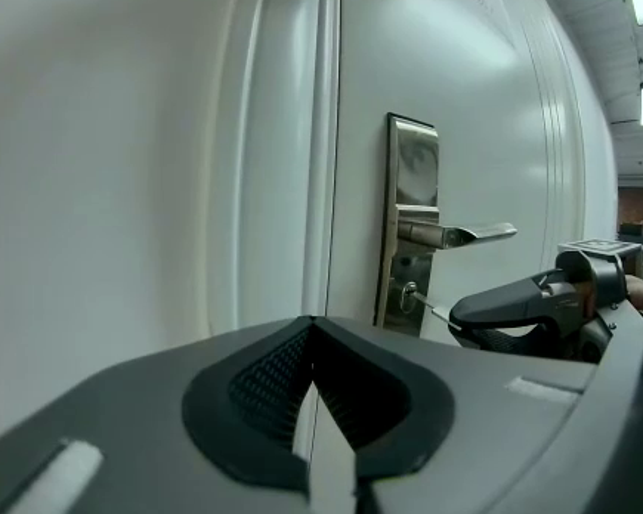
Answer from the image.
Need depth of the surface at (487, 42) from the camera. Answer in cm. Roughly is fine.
Roughly 23 cm.
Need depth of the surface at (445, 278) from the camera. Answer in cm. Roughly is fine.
Roughly 28 cm.
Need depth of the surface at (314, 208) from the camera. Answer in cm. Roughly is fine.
Roughly 19 cm.
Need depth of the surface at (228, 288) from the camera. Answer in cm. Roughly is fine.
Roughly 16 cm.
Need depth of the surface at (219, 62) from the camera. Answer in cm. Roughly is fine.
Roughly 12 cm.
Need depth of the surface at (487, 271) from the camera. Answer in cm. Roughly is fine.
Roughly 32 cm.
